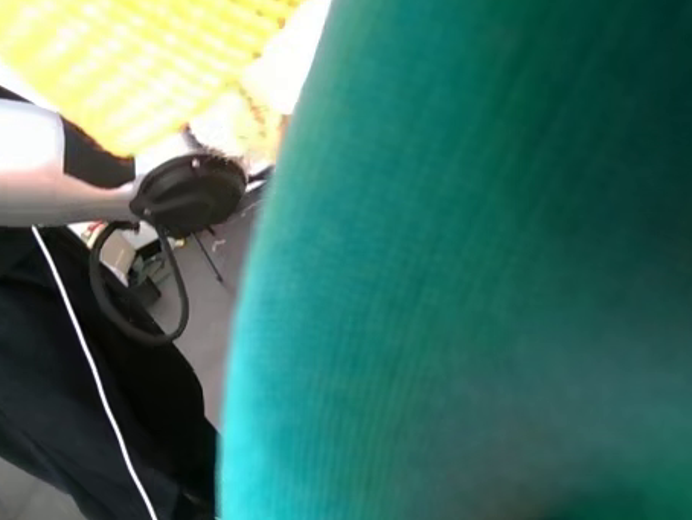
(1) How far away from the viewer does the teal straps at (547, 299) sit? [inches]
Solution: Maybe 2.1 in.
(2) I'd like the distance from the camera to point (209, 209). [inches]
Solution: Depth: 14.7 in.
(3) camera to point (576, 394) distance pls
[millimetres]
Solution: 56 mm from the camera.
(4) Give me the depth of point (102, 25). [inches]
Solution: Somewhere near 3.6 in.
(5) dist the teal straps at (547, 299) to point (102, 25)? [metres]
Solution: It's about 0.076 m.
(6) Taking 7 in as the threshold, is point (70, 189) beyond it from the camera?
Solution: yes
